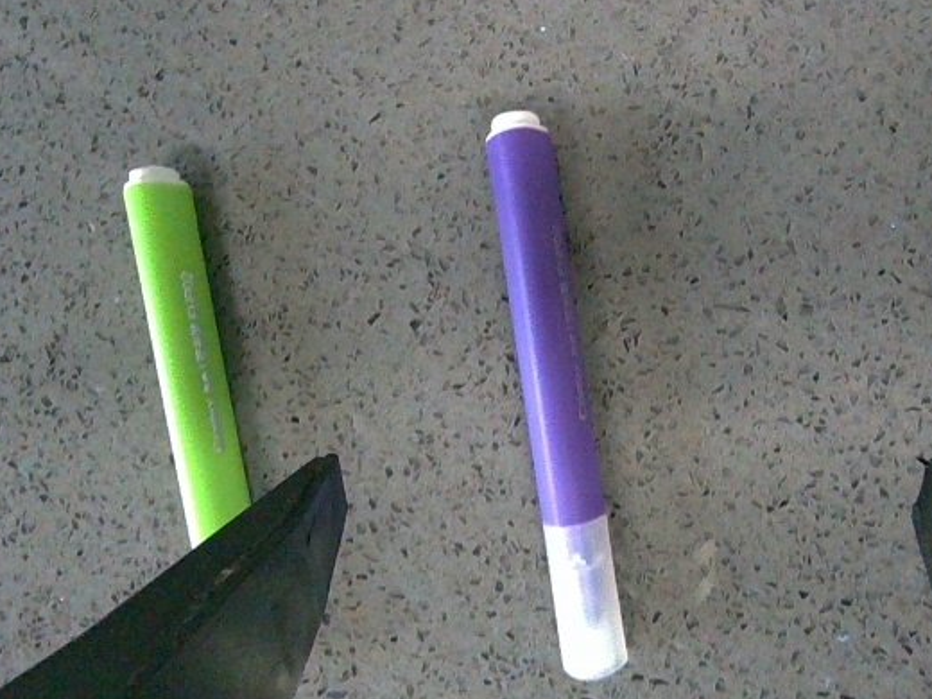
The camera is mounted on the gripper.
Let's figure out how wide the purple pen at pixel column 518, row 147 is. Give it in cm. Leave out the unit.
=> 1.4
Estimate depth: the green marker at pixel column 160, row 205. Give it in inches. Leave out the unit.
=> 6.9
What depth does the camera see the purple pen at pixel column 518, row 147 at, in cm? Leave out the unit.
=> 16.6
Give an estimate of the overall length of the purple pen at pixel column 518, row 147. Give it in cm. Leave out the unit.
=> 13.2
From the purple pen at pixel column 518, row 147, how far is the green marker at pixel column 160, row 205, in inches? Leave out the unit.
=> 3.6
